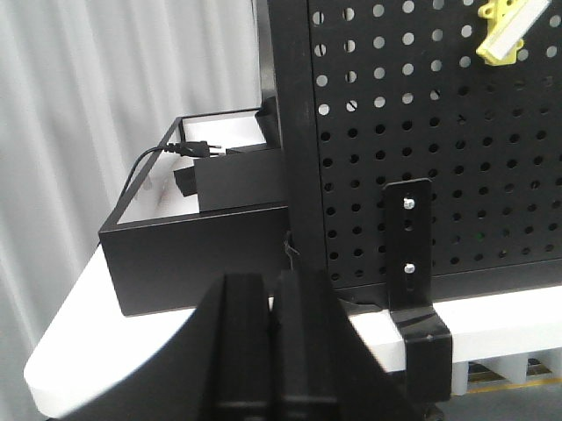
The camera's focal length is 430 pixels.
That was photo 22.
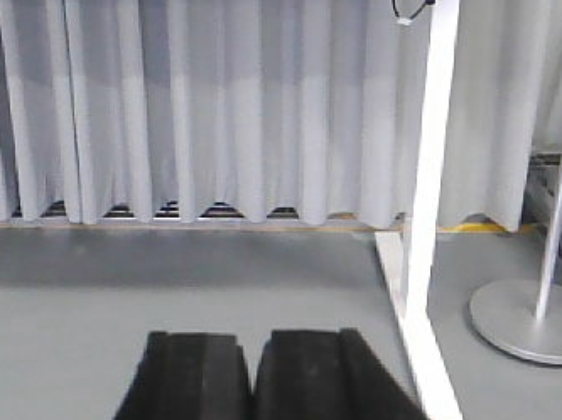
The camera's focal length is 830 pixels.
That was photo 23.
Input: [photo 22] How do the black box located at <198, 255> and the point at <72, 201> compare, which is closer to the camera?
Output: The black box located at <198, 255>.
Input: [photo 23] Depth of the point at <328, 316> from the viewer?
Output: 177.4 centimetres.
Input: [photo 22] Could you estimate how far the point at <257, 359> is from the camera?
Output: 7.6 centimetres.
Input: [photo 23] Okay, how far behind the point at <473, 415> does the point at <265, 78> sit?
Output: 43.2 centimetres.
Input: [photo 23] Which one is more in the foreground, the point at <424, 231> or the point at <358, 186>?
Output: The point at <424, 231>.
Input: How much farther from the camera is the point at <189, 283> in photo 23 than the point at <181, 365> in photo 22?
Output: 180.1 centimetres.
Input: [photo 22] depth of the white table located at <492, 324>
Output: 27.8 centimetres.
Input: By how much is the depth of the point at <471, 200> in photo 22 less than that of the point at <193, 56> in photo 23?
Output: 164.1 centimetres.
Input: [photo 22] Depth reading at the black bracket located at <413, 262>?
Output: 27.9 centimetres.
